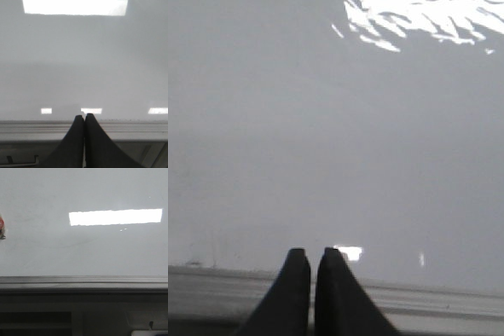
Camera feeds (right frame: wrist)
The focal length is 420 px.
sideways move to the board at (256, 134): 2.3 cm left
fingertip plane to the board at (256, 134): 6.9 cm
